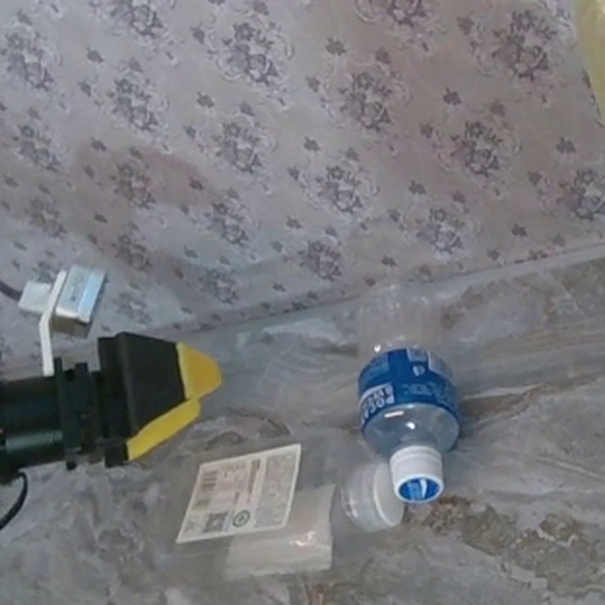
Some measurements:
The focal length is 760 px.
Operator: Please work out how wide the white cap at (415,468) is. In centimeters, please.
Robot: 2.9 centimeters
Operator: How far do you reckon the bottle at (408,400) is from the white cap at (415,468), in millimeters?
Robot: 41 millimeters
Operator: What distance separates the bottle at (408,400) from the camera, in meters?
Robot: 0.465 meters
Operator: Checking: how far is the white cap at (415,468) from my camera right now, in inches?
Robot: 17.6 inches
